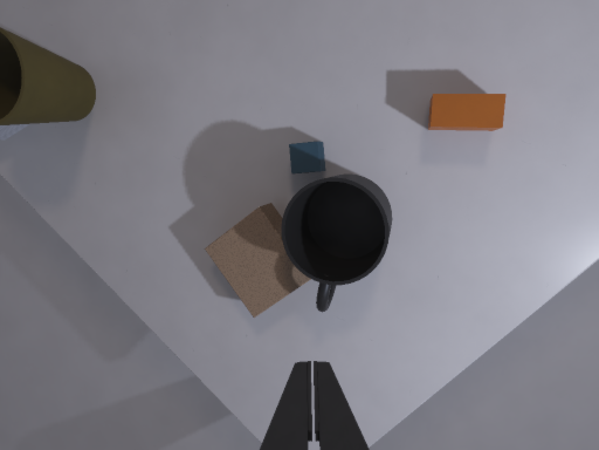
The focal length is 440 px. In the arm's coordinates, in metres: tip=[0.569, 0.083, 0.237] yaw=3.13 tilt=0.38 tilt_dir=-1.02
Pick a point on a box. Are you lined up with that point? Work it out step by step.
Box: at (256, 260)
Going straight down, the gripper lands at: (373, 229)
Offset right in the picture: about -0.107 m
Offset up in the picture: about -0.025 m
Picture right, in the arm's axes = (cos(yaw), sin(yaw)) = (cos(3.13), sin(3.13)) = (-1.000, 0.012)
Picture up, in the arm's axes = (-sin(yaw), cos(yaw)) = (-0.012, -1.000)
Move = offset right * picture right + offset up * picture up = -0.107 * (-1.000, 0.012) + (-0.025) * (-0.012, -1.000) = (0.107, 0.024) m
Goal = tip + move = (0.569, 0.083) + (0.107, 0.024) = (0.676, 0.107) m
Distance to move = sqrt(0.107^2 + 0.024^2) = 0.110 m
Lined up (within 0.02 m)? 0.110 >= 0.02, so no
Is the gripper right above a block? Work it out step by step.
Block: at (307, 157)
Going straight down, the gripper lands at: (373, 229)
Offset right in the picture: about -0.059 m
Offset up in the picture: about 0.069 m
Picture right, in the arm's axes = (cos(yaw), sin(yaw)) = (cos(3.13), sin(3.13)) = (-1.000, 0.012)
Picture up, in the arm's axes = (-sin(yaw), cos(yaw)) = (-0.012, -1.000)
Move = offset right * picture right + offset up * picture up = -0.059 * (-1.000, 0.012) + 0.069 * (-0.012, -1.000) = (0.058, -0.070) m
Goal = tip + move = (0.569, 0.083) + (0.058, -0.070) = (0.627, 0.013) m
Distance to move = sqrt(0.058^2 + (-0.070)^2) = 0.091 m
Lined up (within 0.02 m)? 0.091 >= 0.02, so no
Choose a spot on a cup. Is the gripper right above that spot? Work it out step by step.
Cup: at (41, 84)
Going straight down, the gripper lands at: (373, 229)
Offset right in the picture: about -0.287 m
Offset up in the picture: about 0.141 m
Picture right, in the arm's axes = (cos(yaw), sin(yaw)) = (cos(3.13), sin(3.13)) = (-1.000, 0.012)
Picture up, in the arm's axes = (-sin(yaw), cos(yaw)) = (-0.012, -1.000)
Move = offset right * picture right + offset up * picture up = -0.287 * (-1.000, 0.012) + 0.141 * (-0.012, -1.000) = (0.285, -0.144) m
Goal = tip + move = (0.569, 0.083) + (0.285, -0.144) = (0.854, -0.061) m
Distance to move = sqrt(0.285^2 + (-0.144)^2) = 0.319 m
Lined up (within 0.02 m)? 0.319 >= 0.02, so no
